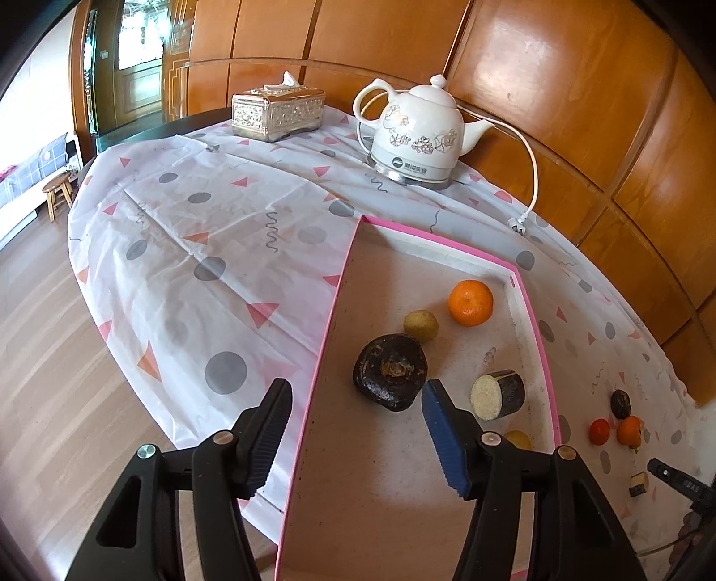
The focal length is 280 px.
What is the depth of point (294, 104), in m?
0.402
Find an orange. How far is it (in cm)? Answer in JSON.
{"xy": [470, 301], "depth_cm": 21.5}
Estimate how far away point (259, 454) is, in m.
0.073
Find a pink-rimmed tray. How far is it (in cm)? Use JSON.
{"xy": [374, 509], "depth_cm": 13.2}
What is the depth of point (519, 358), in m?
0.228
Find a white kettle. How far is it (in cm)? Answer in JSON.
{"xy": [421, 136], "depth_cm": 34.1}
